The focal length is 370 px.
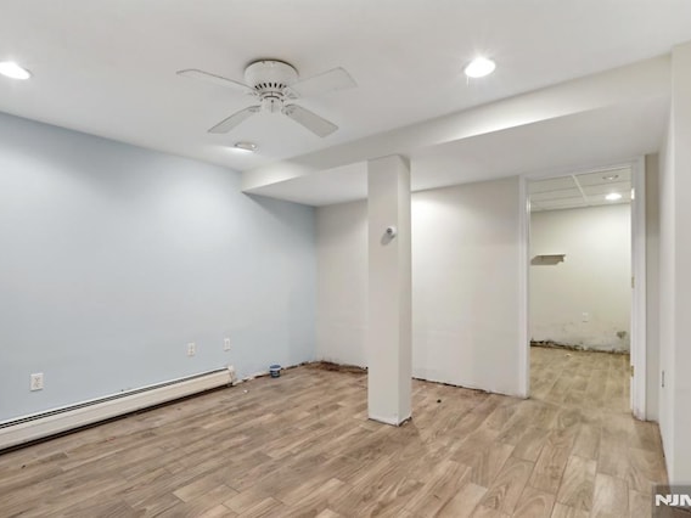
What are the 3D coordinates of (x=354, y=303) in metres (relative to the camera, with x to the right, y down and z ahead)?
(0.12, 0.59, 4.91)

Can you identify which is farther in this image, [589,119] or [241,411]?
[241,411]

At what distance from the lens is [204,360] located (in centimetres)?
388

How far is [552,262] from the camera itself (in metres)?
6.26

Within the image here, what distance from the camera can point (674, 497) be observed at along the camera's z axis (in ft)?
6.49

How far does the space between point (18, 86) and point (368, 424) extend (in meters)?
3.39

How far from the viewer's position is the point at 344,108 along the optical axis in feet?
8.72

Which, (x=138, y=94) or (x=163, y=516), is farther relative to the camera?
(x=138, y=94)

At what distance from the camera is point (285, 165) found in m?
3.84

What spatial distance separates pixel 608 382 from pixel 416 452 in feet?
9.47

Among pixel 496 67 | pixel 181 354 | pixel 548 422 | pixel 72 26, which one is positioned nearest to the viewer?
pixel 72 26

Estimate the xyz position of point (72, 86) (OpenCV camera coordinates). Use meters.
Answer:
(-1.74, -1.10, 2.33)

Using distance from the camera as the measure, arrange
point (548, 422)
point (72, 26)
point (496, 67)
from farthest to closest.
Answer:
point (548, 422) > point (496, 67) > point (72, 26)

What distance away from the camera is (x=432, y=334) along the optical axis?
13.9 feet

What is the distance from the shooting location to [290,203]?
195 inches

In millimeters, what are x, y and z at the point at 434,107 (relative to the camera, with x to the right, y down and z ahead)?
(634, -1076, 2646)

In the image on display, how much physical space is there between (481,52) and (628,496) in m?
2.55

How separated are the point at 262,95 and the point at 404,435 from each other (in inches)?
101

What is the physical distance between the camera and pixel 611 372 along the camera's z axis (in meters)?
4.52

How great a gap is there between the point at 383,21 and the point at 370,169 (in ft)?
4.75

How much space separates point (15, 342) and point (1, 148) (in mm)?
1412

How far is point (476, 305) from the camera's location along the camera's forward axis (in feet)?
12.9

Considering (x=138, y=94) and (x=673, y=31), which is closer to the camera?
(x=673, y=31)
